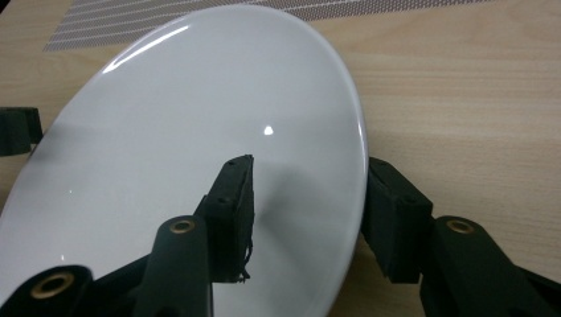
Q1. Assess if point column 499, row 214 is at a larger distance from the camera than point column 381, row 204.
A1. yes

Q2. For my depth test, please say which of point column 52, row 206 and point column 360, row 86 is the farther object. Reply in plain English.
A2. Between point column 360, row 86 and point column 52, row 206, the one that lies farther from the camera is point column 52, row 206.

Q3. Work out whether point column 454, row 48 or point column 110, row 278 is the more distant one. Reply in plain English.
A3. Comparing how far point column 454, row 48 and point column 110, row 278 are from the camera, the farther is point column 454, row 48.

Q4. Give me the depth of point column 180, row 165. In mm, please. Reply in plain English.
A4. The image puts point column 180, row 165 at a depth of 166 mm.

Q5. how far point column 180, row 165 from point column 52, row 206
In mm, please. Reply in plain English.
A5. The vector from point column 180, row 165 to point column 52, row 206 has a length of 84 mm.

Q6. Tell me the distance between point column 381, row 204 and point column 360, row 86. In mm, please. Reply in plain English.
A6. Measured point to point, point column 381, row 204 and point column 360, row 86 are 89 mm apart.

